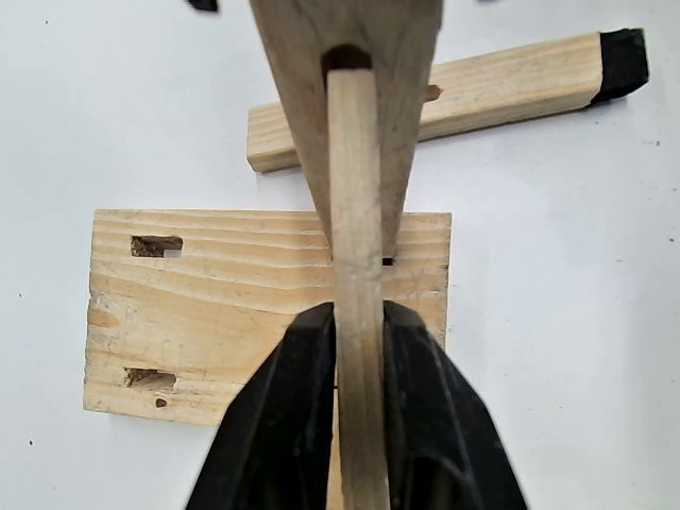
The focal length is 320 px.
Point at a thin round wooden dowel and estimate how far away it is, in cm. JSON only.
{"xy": [355, 201], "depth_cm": 7.5}
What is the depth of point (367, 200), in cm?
7.5
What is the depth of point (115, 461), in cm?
22.3
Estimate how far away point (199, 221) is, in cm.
16.9
